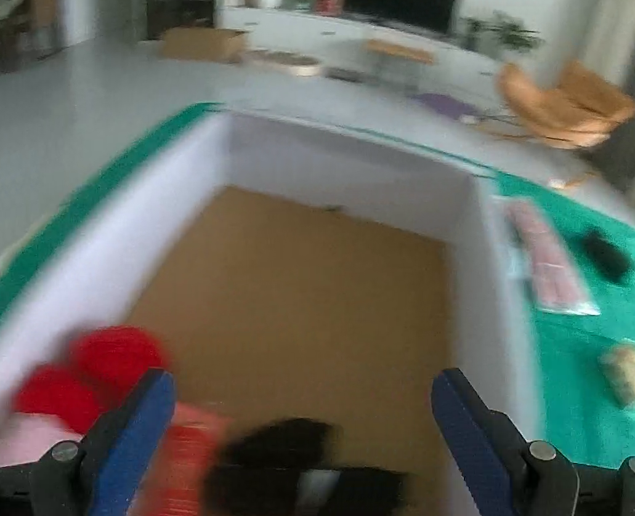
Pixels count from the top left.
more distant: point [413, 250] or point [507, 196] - point [507, 196]
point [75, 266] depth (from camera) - 22.9 centimetres
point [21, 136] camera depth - 168.7 centimetres
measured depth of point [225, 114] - 39.0 centimetres
